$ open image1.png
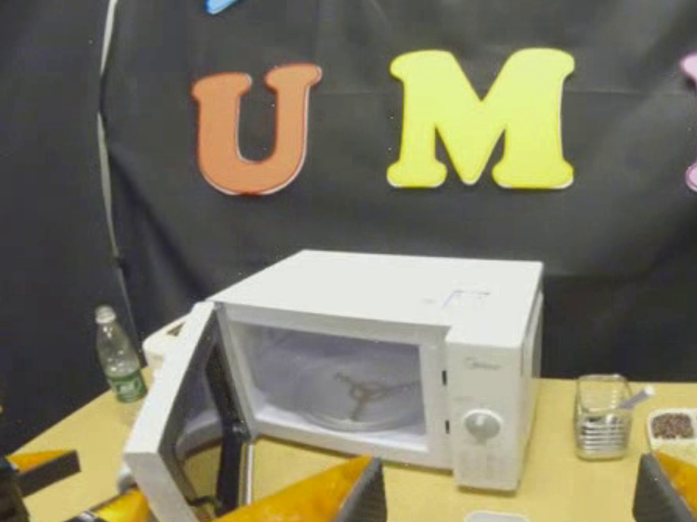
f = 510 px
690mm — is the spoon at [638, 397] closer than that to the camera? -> Yes
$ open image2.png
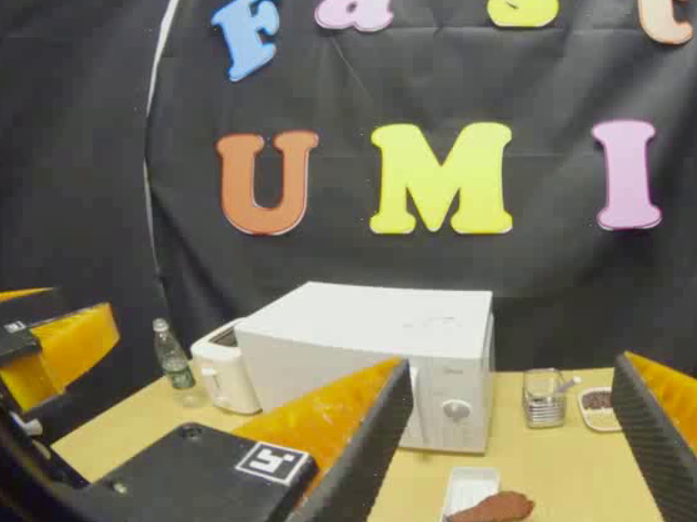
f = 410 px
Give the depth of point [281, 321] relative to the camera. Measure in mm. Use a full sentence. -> Point [281, 321] lies at roughly 685mm from the camera.
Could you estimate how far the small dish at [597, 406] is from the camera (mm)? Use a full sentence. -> The small dish at [597, 406] lies at roughly 632mm from the camera.
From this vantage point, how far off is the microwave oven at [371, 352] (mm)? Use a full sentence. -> The scene depth at the microwave oven at [371, 352] is 566mm.
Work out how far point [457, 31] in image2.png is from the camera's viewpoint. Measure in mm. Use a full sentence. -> Point [457, 31] in image2.png has a depth from the camera of 831mm.
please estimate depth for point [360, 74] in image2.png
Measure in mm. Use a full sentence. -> The camera is separated from point [360, 74] in image2.png by 946mm.
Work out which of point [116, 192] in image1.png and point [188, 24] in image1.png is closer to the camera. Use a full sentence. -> Between point [188, 24] in image1.png and point [116, 192] in image1.png, the nearer to the camera turns out to be point [188, 24] in image1.png.
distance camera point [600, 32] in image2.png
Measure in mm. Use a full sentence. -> The scene depth at point [600, 32] in image2.png is 680mm.
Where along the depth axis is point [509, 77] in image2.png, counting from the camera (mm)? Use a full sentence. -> From where the picture was taken, point [509, 77] in image2.png is about 820mm away.
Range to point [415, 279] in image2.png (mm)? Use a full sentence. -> Seen from the camera, point [415, 279] in image2.png lies at a depth of 1006mm.
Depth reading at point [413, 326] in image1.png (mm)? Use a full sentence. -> Point [413, 326] in image1.png appears at a camera distance of 524mm.
